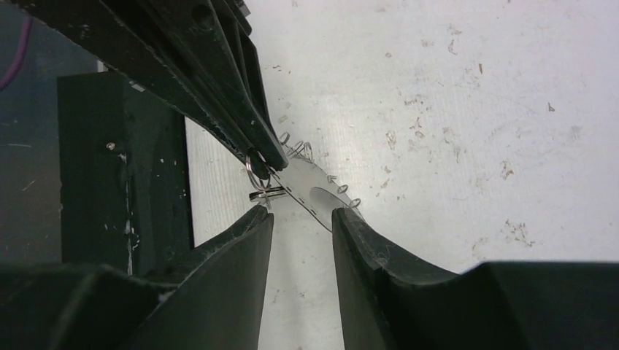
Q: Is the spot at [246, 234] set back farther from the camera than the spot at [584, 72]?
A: no
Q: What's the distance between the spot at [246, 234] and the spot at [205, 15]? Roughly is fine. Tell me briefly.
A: Best guess: 0.09 m.
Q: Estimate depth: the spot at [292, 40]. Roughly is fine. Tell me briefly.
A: The depth is 0.37 m.
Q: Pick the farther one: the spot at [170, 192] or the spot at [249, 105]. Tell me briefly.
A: I think the spot at [170, 192].
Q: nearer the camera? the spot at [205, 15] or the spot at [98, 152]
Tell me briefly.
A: The spot at [205, 15], it seems.
